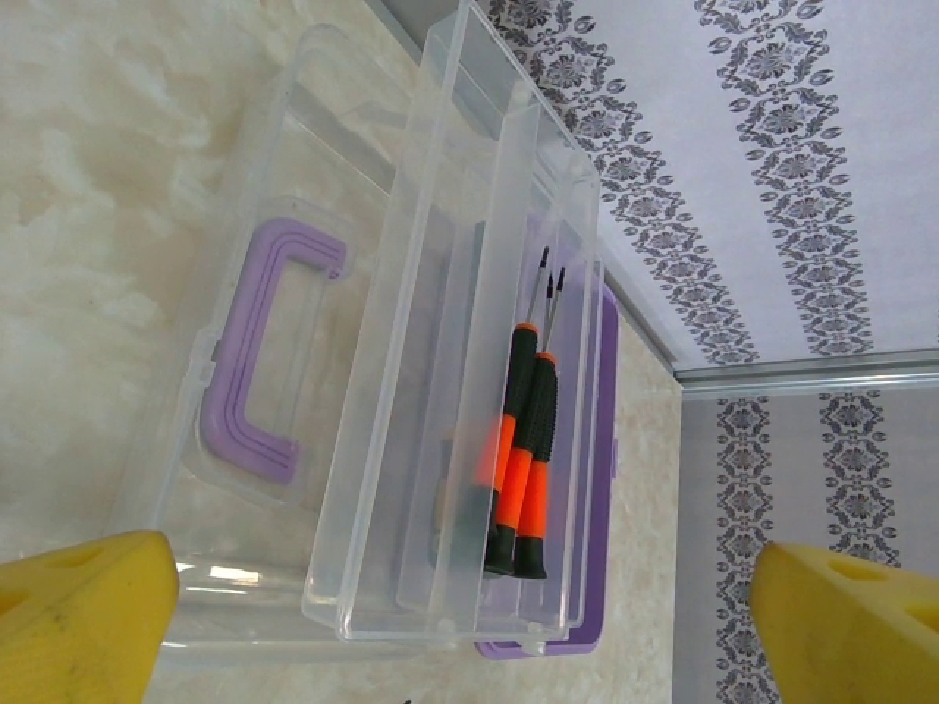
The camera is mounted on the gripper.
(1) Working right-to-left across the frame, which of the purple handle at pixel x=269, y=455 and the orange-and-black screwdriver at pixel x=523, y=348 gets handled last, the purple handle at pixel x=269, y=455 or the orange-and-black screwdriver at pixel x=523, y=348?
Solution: the purple handle
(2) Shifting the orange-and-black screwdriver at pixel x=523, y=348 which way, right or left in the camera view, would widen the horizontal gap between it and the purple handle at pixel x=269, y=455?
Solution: right
